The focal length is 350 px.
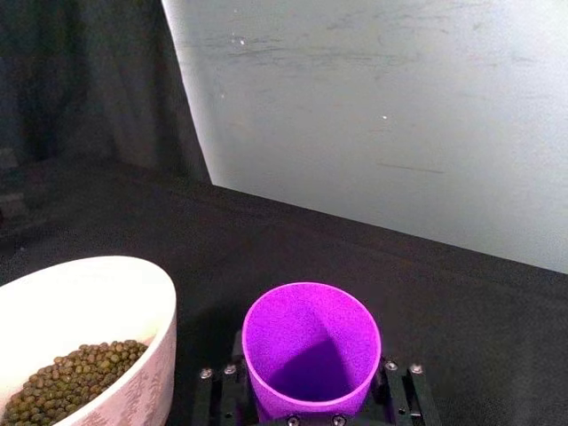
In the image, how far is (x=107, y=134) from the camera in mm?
826

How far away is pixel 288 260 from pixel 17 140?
0.70 meters

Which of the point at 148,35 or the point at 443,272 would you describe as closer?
the point at 443,272

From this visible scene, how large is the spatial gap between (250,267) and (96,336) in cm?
14.5

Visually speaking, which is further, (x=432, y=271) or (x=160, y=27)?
(x=160, y=27)

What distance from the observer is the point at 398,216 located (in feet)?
2.30

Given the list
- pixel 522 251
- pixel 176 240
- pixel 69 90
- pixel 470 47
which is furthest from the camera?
pixel 69 90

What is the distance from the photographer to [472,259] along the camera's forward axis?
317 millimetres

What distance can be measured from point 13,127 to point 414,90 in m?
0.79

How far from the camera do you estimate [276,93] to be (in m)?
0.75

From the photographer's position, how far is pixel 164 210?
0.47 m

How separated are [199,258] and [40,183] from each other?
17.35 inches

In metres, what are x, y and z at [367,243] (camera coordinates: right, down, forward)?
(0.086, 0.031, 0.354)

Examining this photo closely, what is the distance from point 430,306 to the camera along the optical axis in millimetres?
276

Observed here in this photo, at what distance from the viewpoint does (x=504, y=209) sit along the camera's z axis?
57.7cm

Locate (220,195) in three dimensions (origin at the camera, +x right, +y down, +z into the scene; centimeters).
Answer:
(-8.8, -2.5, 49.4)

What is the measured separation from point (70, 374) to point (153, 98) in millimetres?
718

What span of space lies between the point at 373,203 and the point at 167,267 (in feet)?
1.58

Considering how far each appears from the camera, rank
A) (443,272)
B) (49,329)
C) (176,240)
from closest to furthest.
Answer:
(49,329) < (443,272) < (176,240)

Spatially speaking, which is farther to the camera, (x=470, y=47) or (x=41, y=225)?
(x=470, y=47)

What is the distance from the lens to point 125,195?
20.82 inches

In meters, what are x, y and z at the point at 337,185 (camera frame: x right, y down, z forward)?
(0.118, -0.060, 0.758)

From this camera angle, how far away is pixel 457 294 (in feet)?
0.93
